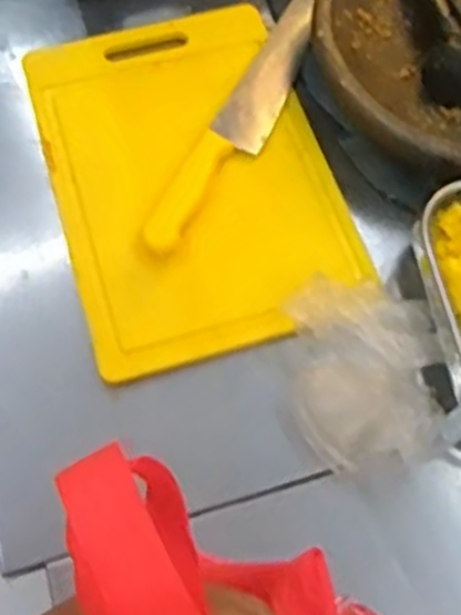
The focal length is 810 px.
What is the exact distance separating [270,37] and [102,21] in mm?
190

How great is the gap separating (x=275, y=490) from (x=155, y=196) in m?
0.259

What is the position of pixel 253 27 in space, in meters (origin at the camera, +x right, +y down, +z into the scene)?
(0.024, -0.289, 0.804)

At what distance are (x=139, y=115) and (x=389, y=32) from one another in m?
0.257

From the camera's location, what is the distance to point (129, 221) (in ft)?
2.267

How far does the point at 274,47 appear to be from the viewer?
0.798 metres

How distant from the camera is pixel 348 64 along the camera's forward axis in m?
0.741

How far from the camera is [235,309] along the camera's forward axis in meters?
0.693

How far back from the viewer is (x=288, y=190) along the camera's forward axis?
736 millimetres

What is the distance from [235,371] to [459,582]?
0.226 meters

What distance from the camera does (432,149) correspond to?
680 millimetres

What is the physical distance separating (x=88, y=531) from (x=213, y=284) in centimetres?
40.8

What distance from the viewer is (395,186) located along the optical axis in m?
0.736

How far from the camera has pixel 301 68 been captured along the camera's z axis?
786mm

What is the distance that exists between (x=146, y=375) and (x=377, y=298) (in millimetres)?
195

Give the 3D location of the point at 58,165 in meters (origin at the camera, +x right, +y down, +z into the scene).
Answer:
(-0.157, -0.130, 0.723)

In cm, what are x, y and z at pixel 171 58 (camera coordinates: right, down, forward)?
(-5.9, -25.0, 78.4)

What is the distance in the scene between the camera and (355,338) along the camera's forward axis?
0.645m
